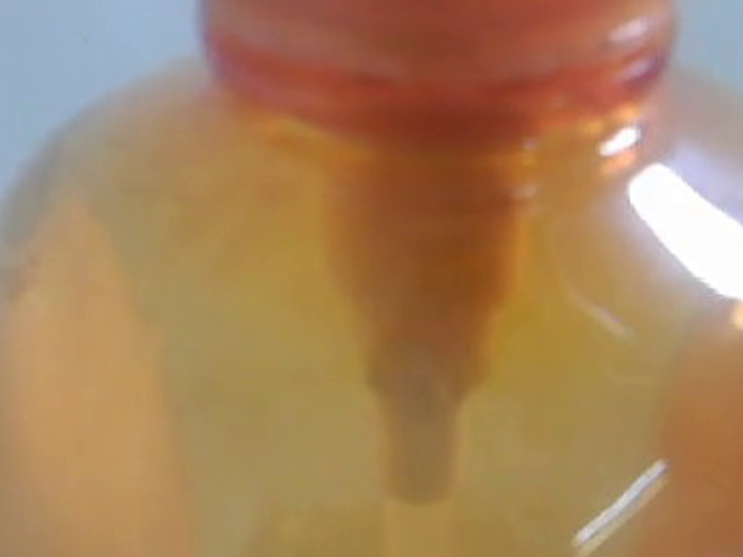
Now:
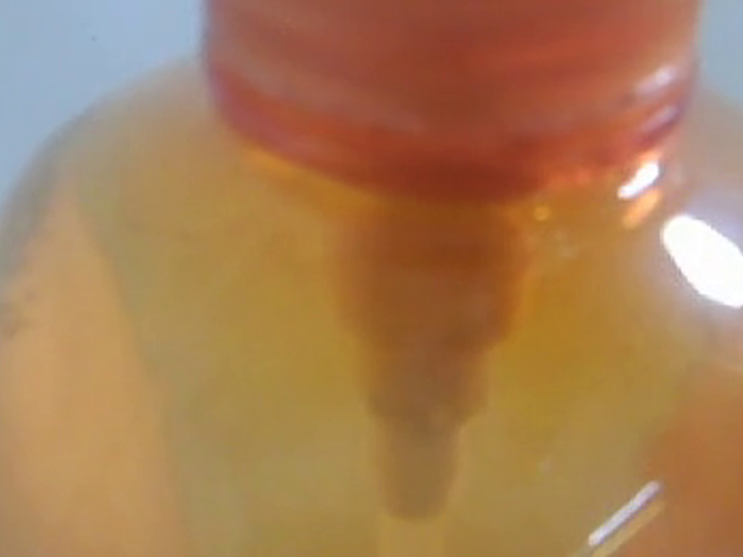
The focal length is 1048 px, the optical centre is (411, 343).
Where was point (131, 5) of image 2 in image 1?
[141, 5]
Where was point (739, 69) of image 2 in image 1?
[728, 58]
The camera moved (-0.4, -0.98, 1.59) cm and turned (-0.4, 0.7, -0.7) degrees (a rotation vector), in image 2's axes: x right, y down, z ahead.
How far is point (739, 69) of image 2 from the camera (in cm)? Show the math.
Same point in image 1: (728, 58)
Lens distortion: small
Corrected for the turn = (728, 58) rotated by (0.4, -0.7, 0.7) degrees = (718, 55)
Parallax in x = 718 - 739 = -21 px
Pixels from centre = 718 - 411 = 307 px
Depth = (focal length × move right - pixels from centre × move ahead) / parallax = (1048 × (-0.4) - 307 × 1.59) / (-21) = (-419.2 - 488.13) / (-21) = -907.33 / (-21) = 43.2 cm
